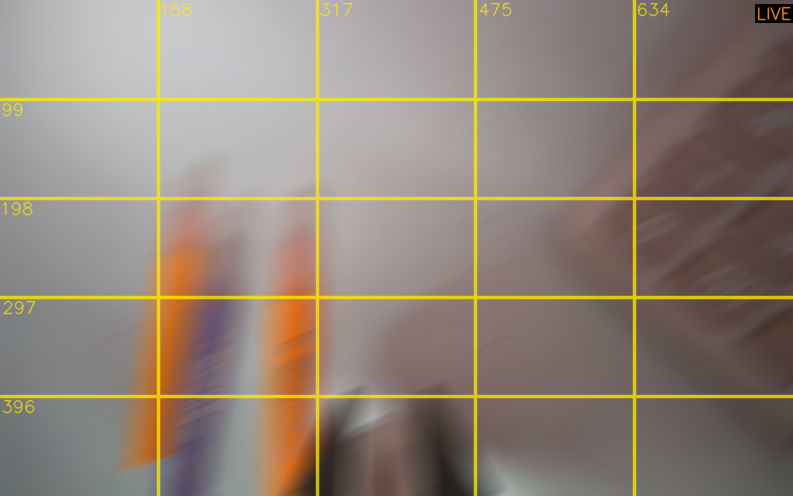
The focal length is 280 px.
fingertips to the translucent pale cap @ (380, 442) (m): 0.027
